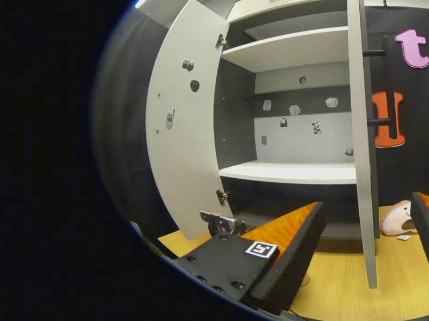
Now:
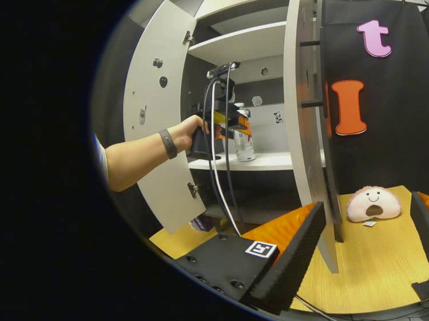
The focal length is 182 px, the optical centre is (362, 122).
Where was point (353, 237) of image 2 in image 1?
[386, 250]
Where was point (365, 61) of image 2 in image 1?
[404, 72]
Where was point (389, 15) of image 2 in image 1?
[425, 24]
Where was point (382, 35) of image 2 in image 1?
[420, 45]
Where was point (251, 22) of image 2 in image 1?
[288, 29]
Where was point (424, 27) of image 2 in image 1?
out of view
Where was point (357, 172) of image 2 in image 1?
[396, 187]
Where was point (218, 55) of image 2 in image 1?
[254, 60]
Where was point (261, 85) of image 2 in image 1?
[298, 94]
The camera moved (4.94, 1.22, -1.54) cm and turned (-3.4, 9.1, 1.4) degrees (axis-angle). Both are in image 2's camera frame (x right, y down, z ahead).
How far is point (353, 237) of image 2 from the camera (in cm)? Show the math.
Same point in image 1: (386, 250)
Lens distortion: too large to triangulate
Depth: about 60.9 cm
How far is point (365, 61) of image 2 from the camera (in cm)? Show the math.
Same point in image 1: (404, 72)
Lens distortion: too large to triangulate
Depth: about 83.1 cm
